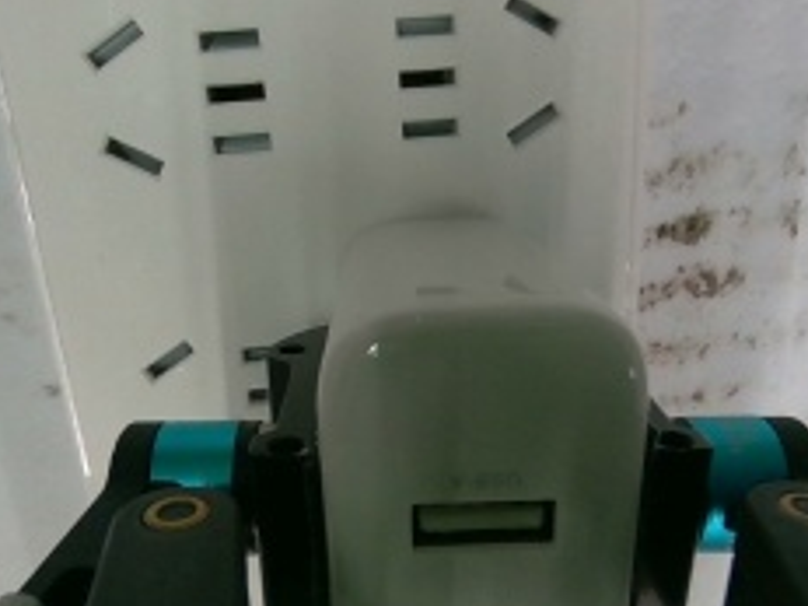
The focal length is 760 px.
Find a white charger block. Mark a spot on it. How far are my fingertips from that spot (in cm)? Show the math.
Where the fingertips would meet: at (433, 436), depth ≈ 11.2 cm
White charger block: at (484, 383), depth ≈ 6.9 cm
Ahead = object depth − fingertip depth = 6.9 − 11.2 = -4.3 cm
Right of the fingertips ≈ 0.1 cm
Down from the fingertips ≈ -0.7 cm
Distance = √(ahead² + right² + down²) = √((-4.3)² + 0.1² + (-0.7)²) = 4.4 cm
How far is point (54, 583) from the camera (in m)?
0.073
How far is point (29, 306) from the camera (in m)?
0.133
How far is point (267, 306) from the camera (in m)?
0.109
